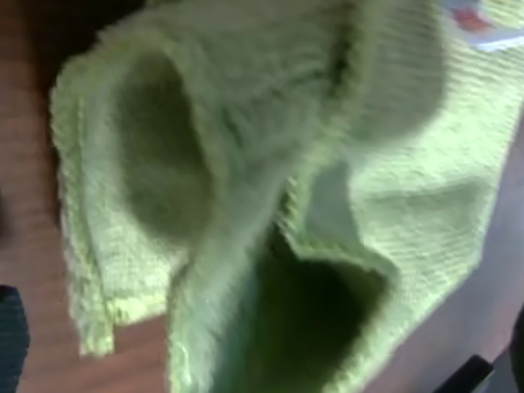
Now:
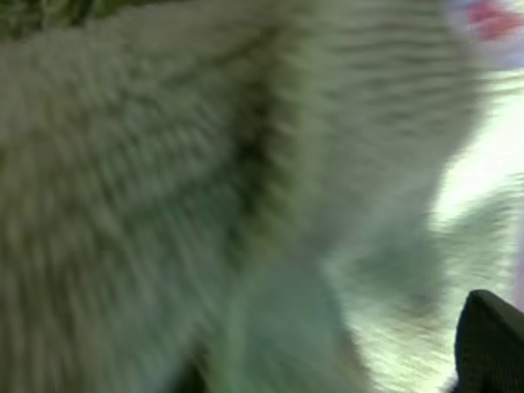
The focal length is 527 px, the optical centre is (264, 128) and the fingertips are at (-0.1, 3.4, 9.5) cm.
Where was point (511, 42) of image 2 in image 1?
[480, 34]
